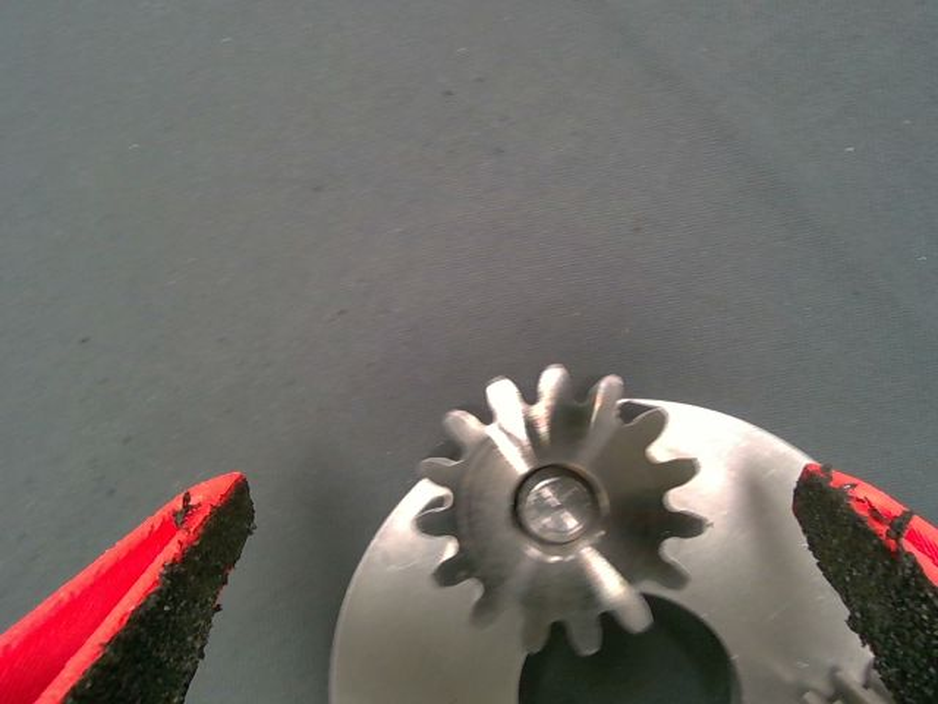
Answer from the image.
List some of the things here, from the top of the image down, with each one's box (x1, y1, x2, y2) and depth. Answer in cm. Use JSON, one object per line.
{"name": "silver metal gear", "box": [416, 365, 706, 654], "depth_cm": 9.7}
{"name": "round metal plate", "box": [330, 400, 871, 704], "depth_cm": 12.7}

